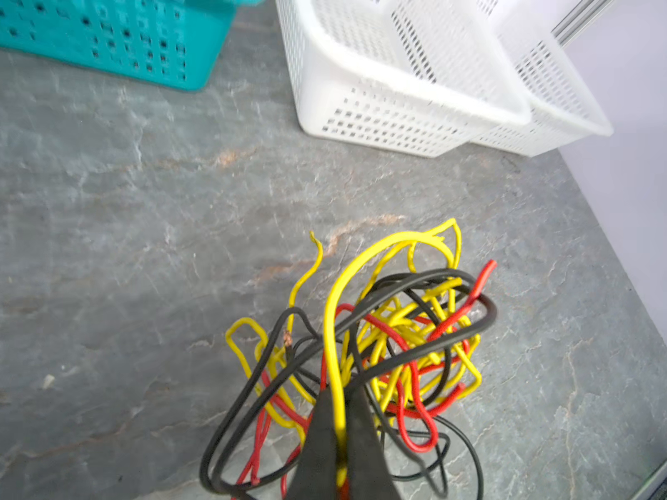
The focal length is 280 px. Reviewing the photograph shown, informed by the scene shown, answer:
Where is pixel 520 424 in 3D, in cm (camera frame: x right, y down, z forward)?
(17.7, 15.4, 26.7)

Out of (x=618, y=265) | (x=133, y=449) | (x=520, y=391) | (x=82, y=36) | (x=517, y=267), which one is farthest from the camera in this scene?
(x=618, y=265)

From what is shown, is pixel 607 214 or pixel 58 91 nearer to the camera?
pixel 58 91

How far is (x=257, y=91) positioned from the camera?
281mm

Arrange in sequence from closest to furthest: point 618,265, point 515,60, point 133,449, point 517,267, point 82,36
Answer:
point 133,449, point 82,36, point 517,267, point 618,265, point 515,60

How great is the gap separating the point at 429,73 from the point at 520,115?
0.16 m

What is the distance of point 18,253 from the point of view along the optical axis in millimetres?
158

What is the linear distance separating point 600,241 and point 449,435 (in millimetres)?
512

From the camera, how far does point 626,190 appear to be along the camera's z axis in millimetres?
539

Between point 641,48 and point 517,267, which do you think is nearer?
point 517,267

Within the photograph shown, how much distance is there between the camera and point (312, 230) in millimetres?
248

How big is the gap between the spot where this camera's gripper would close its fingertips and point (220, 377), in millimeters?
112

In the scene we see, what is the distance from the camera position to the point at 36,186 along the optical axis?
174 mm

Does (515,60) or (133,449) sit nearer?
(133,449)

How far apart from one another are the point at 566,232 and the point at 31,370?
0.64 m

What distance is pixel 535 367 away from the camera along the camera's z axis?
0.31 metres

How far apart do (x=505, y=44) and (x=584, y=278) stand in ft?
1.47

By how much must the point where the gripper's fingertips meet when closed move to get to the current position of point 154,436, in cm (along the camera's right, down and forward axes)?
(-9.7, 4.5, 6.0)

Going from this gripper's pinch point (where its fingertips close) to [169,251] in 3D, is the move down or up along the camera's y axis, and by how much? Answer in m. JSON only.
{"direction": "up", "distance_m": 0.049}

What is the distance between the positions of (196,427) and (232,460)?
0.091ft

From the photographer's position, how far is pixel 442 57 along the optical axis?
0.37 m

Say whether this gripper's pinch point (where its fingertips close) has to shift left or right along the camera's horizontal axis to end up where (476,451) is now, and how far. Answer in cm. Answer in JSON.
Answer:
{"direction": "right", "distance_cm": 11.9}

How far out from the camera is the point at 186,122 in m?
0.23

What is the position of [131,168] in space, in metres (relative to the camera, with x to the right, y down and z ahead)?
(-0.145, -0.055, 0.202)

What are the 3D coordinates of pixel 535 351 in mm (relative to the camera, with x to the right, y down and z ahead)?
(227, 107, 317)

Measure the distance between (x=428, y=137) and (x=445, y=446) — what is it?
0.27 metres

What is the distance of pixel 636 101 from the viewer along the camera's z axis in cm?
54.0
